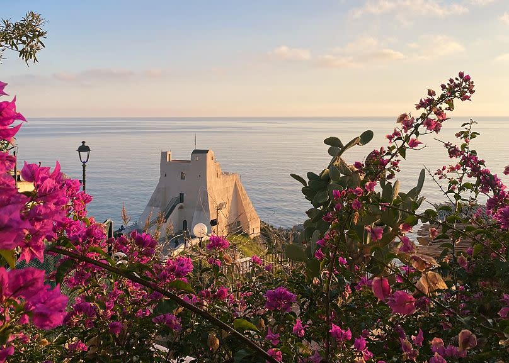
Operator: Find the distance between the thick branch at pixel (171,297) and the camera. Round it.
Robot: 2.4 m
